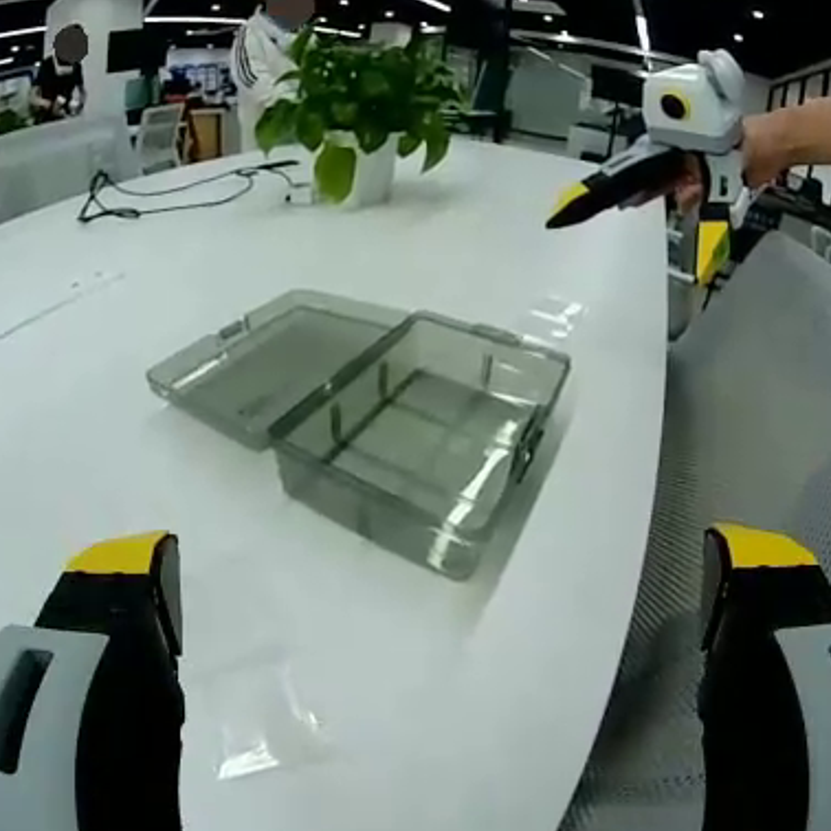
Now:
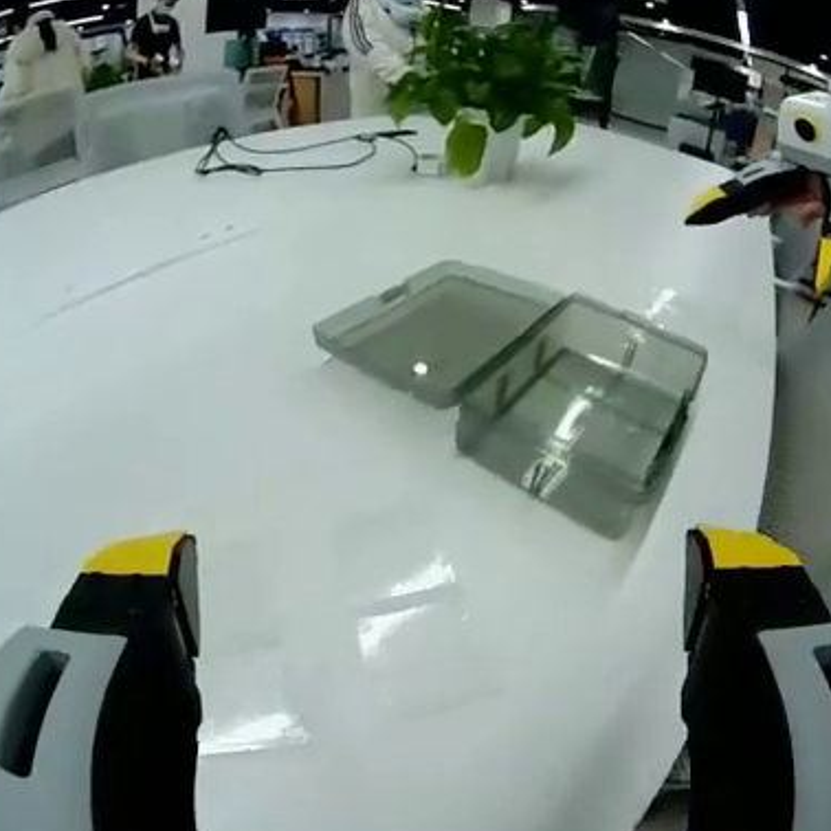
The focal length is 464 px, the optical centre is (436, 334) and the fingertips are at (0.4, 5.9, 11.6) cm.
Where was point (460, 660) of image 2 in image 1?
[292, 726]
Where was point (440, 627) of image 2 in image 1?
[270, 689]
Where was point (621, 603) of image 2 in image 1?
[473, 653]
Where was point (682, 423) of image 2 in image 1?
[537, 440]
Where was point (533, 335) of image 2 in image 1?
[370, 360]
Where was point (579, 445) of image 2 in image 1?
[424, 476]
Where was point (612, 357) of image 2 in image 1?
[469, 375]
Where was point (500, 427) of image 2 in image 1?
[335, 464]
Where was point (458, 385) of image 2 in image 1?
[274, 424]
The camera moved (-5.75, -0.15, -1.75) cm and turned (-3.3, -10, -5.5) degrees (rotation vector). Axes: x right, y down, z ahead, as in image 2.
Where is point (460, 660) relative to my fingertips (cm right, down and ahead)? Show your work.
In image 1: (292, 726)
Lens distortion: too large to triangulate
Estimated depth ≈ 16.3 cm
Right of the camera ≈ 1.0 cm
Down from the camera ≈ 14.0 cm
Offset = (right, down, depth) - fingertips = (1.0, 14.0, 16.3) - (0.4, 5.9, 11.6) = (0.6, 8.1, 4.7) cm
Between the fingers? no
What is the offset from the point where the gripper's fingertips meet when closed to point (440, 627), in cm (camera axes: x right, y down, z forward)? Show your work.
In image 1: (270, 689)
Lens distortion: too large to triangulate
Estimated depth ≈ 17.6 cm
Right of the camera ≈ 0.2 cm
Down from the camera ≈ 13.0 cm
Offset = (right, down, depth) - fingertips = (0.2, 13.0, 17.6) - (0.4, 5.9, 11.6) = (-0.2, 7.1, 6.0) cm
Between the fingers? no
